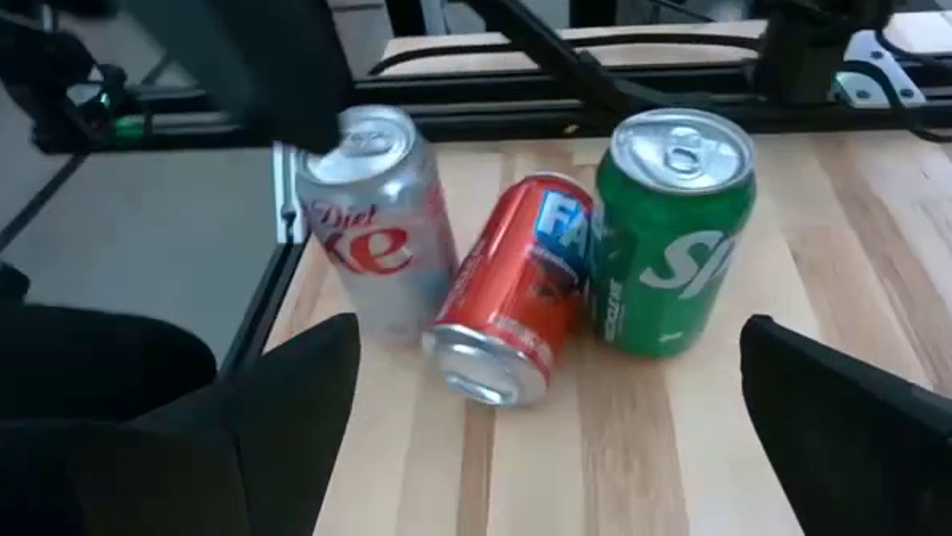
<question>How far left/right must the TCP travel to sit in line with the silver can at (369,187)?</question>
<answer>left 6.6 centimetres</answer>
<question>If the hand keeps moving straight where it points, how far until the fingertips are level with the silver can at (369,187)?</question>
<answer>about 11.2 centimetres</answer>
<question>How big a vertical shift, in the end effector's frame, aims the gripper at the silver can at (369,187)?</question>
<answer>up 0.6 centimetres</answer>
